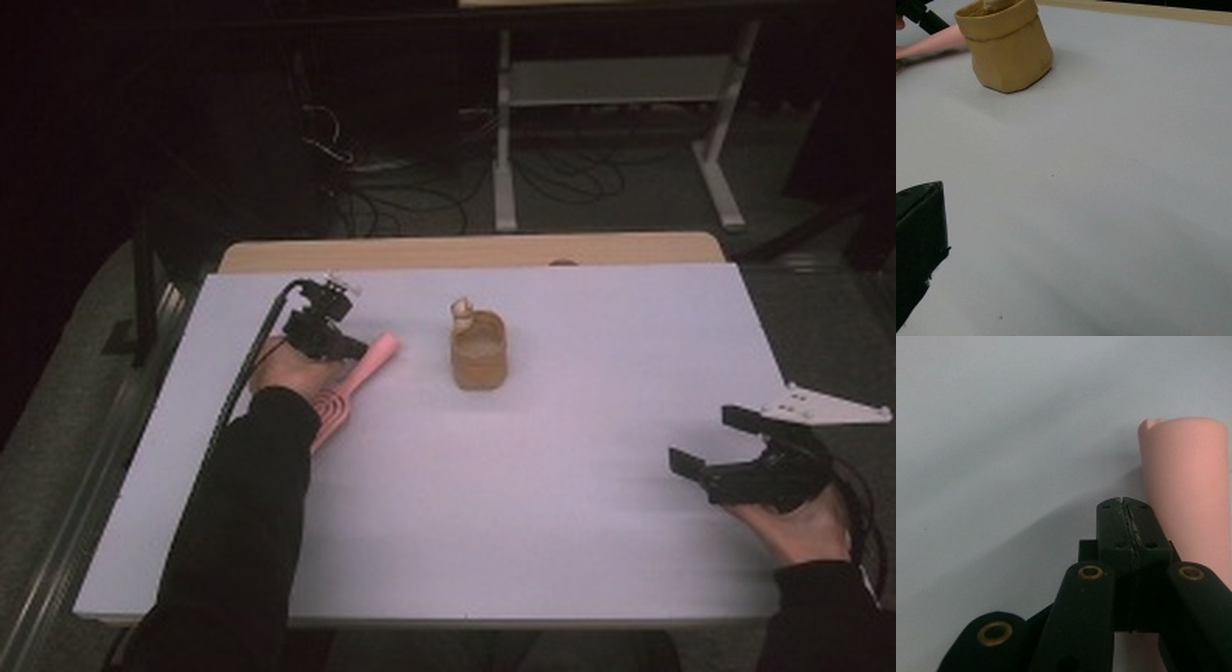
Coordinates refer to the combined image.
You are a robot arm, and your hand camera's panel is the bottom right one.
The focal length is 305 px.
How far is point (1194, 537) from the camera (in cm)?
9.3
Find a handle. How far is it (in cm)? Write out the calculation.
Pixel: (1190, 483)
Endpoints: (1151, 505), (1229, 501)
Apparent span = √((1229 - 1151)² + (505 - 501)²) = 78 px
Physical span ≈ 2.5 cm
Distance = focal length × physical span / apparent span = 305 × 2.5 / 78 = 9.8 cm
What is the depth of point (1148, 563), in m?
0.07
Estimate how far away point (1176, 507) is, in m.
0.09
